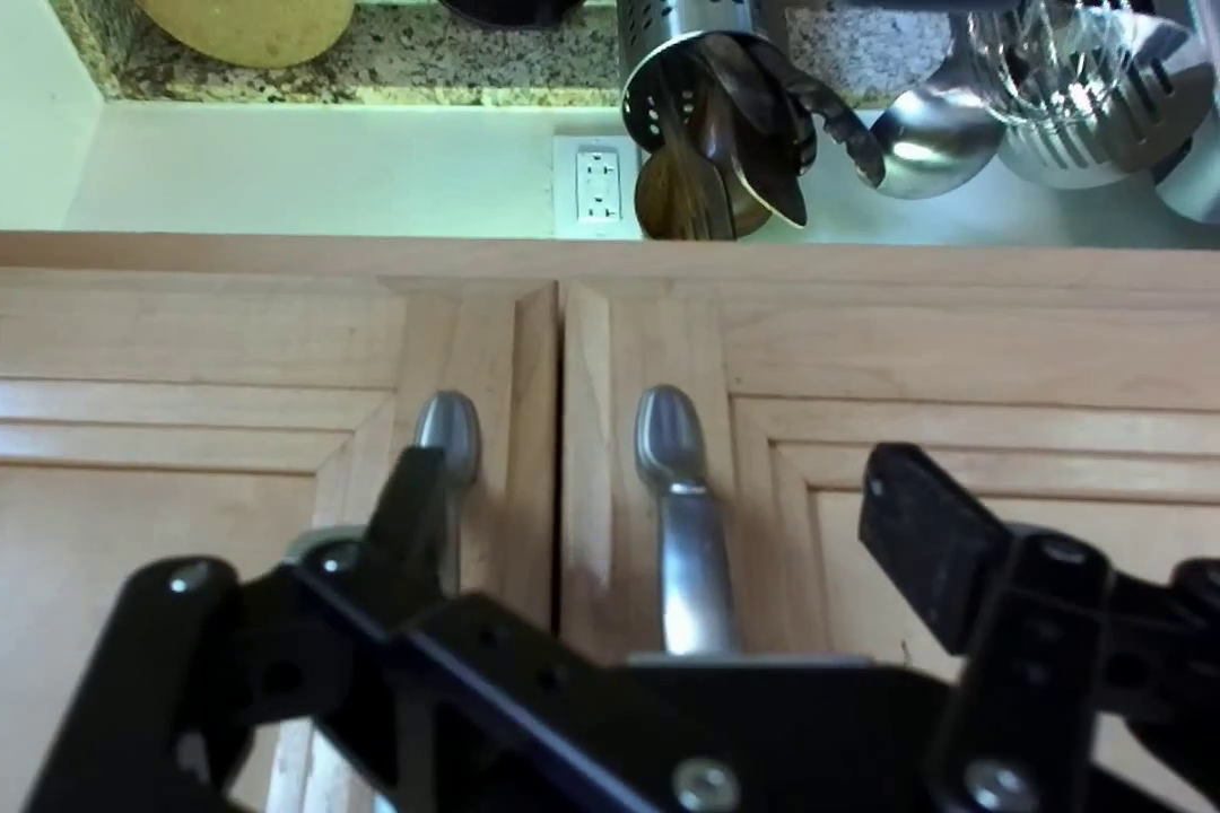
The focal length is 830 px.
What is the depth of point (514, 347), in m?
0.206
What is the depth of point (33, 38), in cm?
60.5
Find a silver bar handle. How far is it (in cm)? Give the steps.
Pixel: (700, 628)
Opposite edges: (658, 525), (721, 516)
Apparent span = √((721 − 658)² + (525 − 516)²) = 64 px
True span ≈ 1.2 cm
Distance from the camera = focal length × true span ÷ apparent span = 830 × 1.2 ÷ 64 = 15.6 cm
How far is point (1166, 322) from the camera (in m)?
0.204
